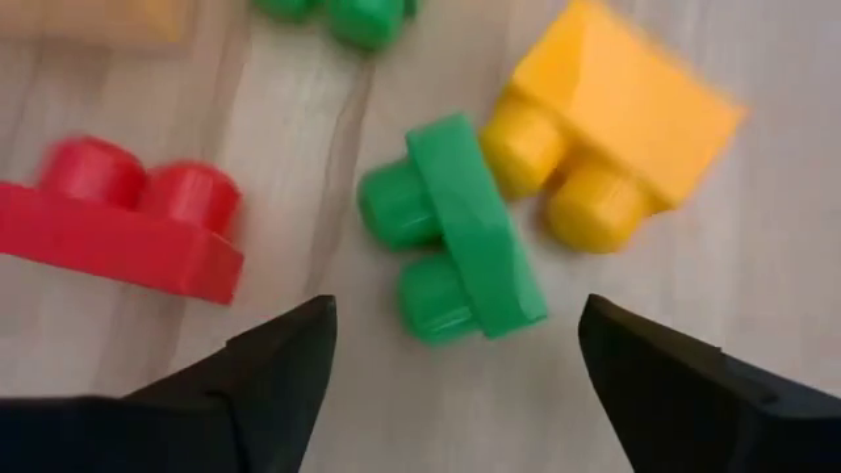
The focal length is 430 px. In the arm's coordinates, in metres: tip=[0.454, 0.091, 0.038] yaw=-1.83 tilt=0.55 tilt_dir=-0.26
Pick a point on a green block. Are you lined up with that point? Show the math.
Green block: pixel (454, 247)
Where the gripper would land: (459, 312)
Offset right in the image ≈ -0.001 m
Offset up in the image ≈ 0.017 m
Image right, in the arm's axes = (cos(yaw), sin(yaw)) = (cos(-1.83), sin(-1.83)) = (-0.256, -0.967)
Image up, in the arm's axes = (-sin(yaw), cos(yaw)) = (0.967, -0.256)
Move = offset right · image right + offset up · image up = -0.001 · (-0.256, -0.967) + 0.017 · (0.967, -0.256) = (0.017, -0.003) m
Goal = tip + move = (0.454, 0.091) + (0.017, -0.003) = (0.471, 0.088) m
Distance to move = √(0.017² + (-0.003)²) = 0.017 m
Lined up (within 0.02 m)? 0.017 < 0.02, so yes
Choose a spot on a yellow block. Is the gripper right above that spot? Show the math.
Yellow block: pixel (611, 118)
Where the gripper would land: (459, 312)
Offset right in the image ≈ 0.044 m
Offset up in the image ≈ 0.054 m
Image right, in the arm's axes = (cos(yaw), sin(yaw)) = (cos(-1.83), sin(-1.83)) = (-0.256, -0.967)
Image up, in the arm's axes = (-sin(yaw), cos(yaw)) = (0.967, -0.256)
Move = offset right · image right + offset up · image up = 0.044 · (-0.256, -0.967) + 0.054 · (0.967, -0.256) = (0.041, -0.056) m
Goal = tip + move = (0.454, 0.091) + (0.041, -0.056) = (0.495, 0.035) m
Distance to move = √(0.041² + (-0.056)²) = 0.069 m
Lined up (within 0.02 m)? 0.069 ≥ 0.02, so no
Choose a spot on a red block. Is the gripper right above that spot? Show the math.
Red block: pixel (125, 224)
Where the gripper would land: (459, 312)
Offset right in the image ≈ -0.090 m
Offset up in the image ≈ 0.022 m
Image right, in the arm's axes = (cos(yaw), sin(yaw)) = (cos(-1.83), sin(-1.83)) = (-0.256, -0.967)
Image up, in the arm's axes = (-sin(yaw), cos(yaw)) = (0.967, -0.256)
Move = offset right · image right + offset up · image up = -0.090 · (-0.256, -0.967) + 0.022 · (0.967, -0.256) = (0.044, 0.081) m
Goal = tip + move = (0.454, 0.091) + (0.044, 0.081) = (0.498, 0.172) m
Distance to move = √(0.044² + 0.081²) = 0.092 m
Lined up (within 0.02 m)? 0.092 ≥ 0.02, so no
